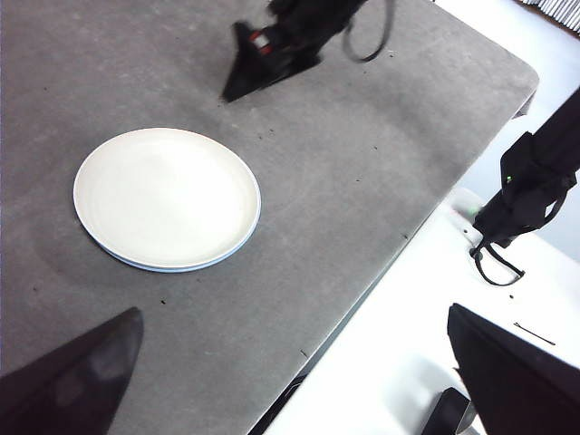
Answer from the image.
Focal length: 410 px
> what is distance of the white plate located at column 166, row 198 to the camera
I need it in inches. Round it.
20 inches
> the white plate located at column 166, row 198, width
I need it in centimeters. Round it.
21 centimeters
